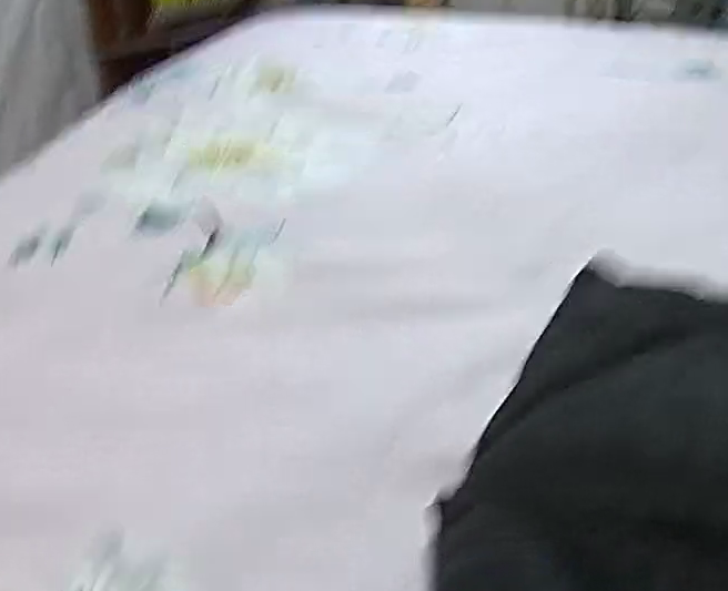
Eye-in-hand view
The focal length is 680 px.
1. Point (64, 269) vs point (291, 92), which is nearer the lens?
The nearer to the camera, of point (64, 269) and point (291, 92), is point (64, 269).
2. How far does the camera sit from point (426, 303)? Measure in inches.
Measured from the camera, point (426, 303) is 13.6 inches away.
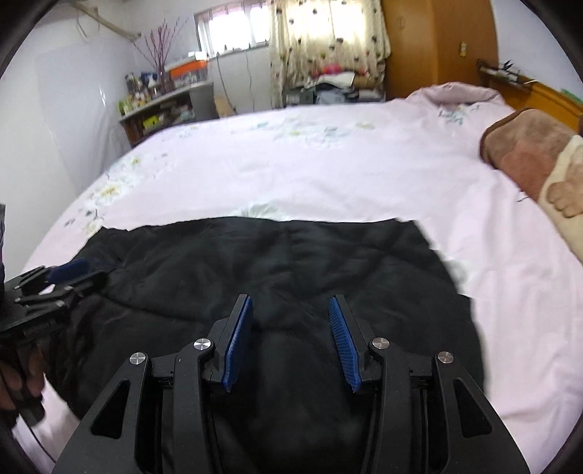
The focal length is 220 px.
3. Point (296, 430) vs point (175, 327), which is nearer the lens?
The nearer to the camera, of point (296, 430) and point (175, 327), is point (296, 430).
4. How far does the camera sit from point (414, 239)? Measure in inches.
Measured from the camera, point (414, 239) is 7.0 inches away.
